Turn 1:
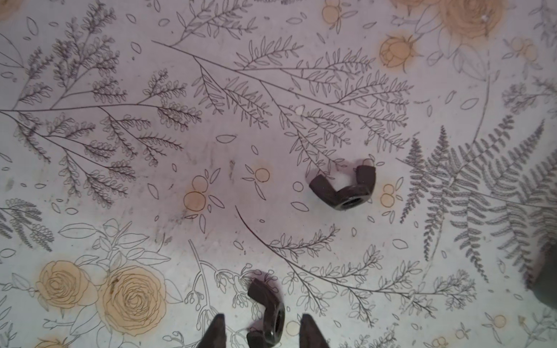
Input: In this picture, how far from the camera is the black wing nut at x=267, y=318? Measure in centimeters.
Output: Roughly 13.3 cm
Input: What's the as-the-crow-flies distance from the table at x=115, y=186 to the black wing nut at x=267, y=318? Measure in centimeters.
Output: Roughly 11.2 cm
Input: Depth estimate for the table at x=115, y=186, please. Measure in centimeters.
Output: Roughly 13.5 cm
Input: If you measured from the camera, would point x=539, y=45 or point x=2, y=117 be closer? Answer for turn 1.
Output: Point x=2, y=117
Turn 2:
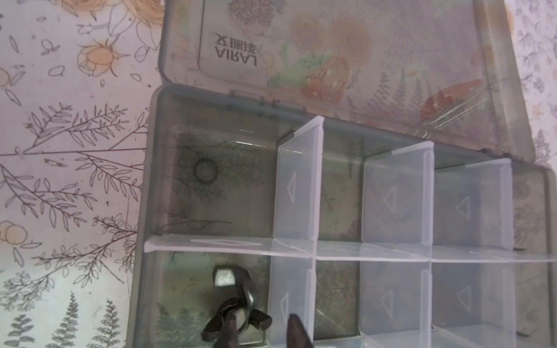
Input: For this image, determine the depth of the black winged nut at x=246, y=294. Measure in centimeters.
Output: Roughly 14.6 cm
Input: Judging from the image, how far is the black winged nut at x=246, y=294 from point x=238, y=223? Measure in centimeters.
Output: Roughly 4.2 cm
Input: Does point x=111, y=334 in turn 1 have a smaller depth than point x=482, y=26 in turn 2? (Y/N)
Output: Y
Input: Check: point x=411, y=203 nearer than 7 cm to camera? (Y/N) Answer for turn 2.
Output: N
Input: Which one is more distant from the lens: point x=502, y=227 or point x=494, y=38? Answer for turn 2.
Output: Point x=494, y=38
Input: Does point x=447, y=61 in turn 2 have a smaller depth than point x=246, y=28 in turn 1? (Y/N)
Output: N
